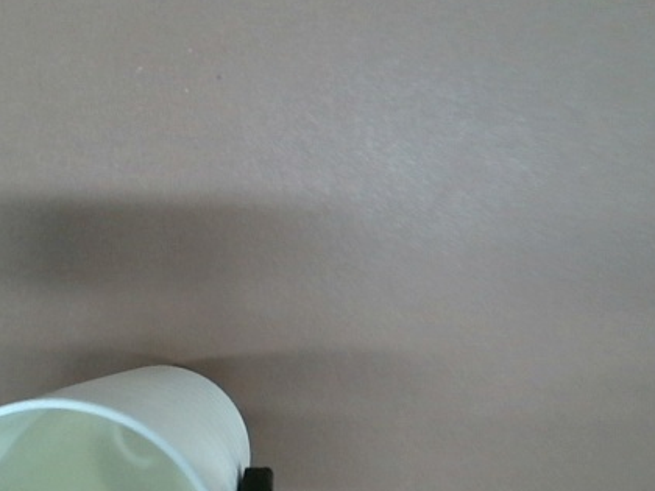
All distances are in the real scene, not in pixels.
range point (308, 457) to point (155, 318) ... 74 mm
foreground pick, point (308, 457) vs point (130, 388) ... point (130, 388)
proximity winner point (389, 357) vs point (175, 409) ... point (175, 409)
point (10, 173) camera distance ... 196 mm
point (155, 318) distance from viewpoint ... 204 mm
point (161, 78) observed depth ... 199 mm
